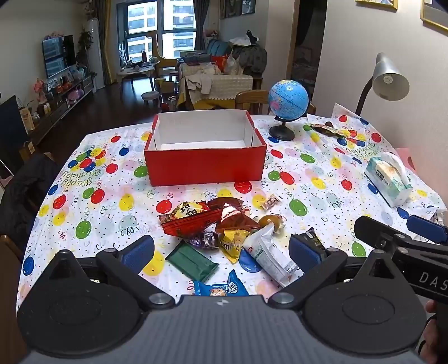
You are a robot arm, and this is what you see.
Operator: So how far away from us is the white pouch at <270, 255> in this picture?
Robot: Around 32.8 centimetres
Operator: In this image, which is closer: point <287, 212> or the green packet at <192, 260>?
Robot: The green packet at <192, 260>
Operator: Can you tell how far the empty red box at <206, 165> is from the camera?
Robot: Around 47.2 centimetres
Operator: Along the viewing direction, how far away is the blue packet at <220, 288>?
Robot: Around 28.7 centimetres
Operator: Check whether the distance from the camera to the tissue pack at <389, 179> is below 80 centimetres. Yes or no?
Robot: Yes
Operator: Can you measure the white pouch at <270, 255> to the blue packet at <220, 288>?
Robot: Around 10.1 centimetres
